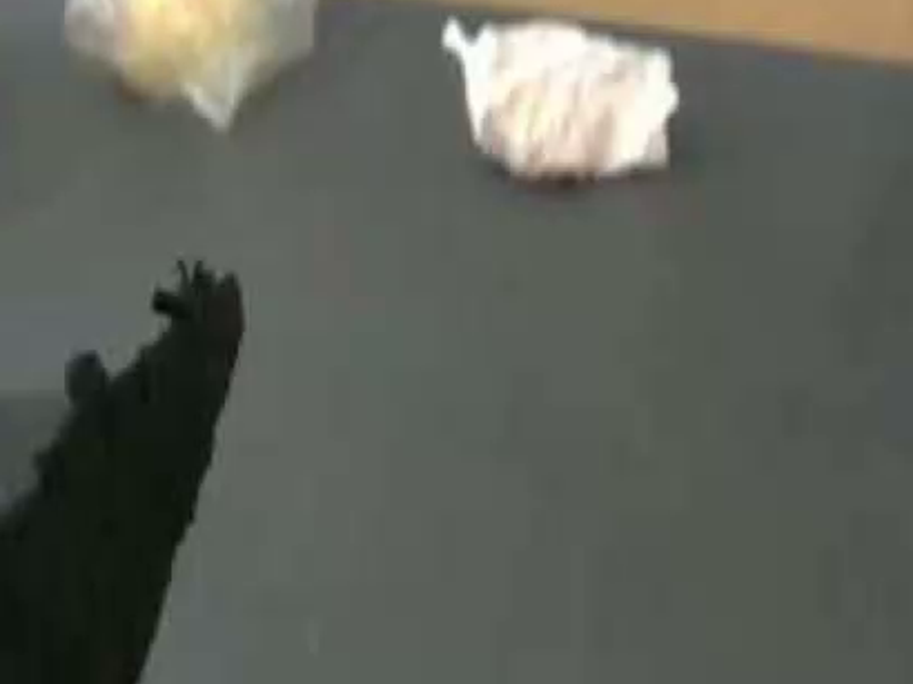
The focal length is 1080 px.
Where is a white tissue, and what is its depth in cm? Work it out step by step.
Pixel: (566, 105)
Endpoints: (466, 99), (678, 99)
Apparent span = 678 − 466 = 212 px
True span ≈ 8.9 cm
Depth = focal length × true span ÷ apparent span = 1080 × 8.9 ÷ 212 = 45.3 cm
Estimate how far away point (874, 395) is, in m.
0.363
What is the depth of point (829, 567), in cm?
31.2
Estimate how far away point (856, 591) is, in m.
0.306
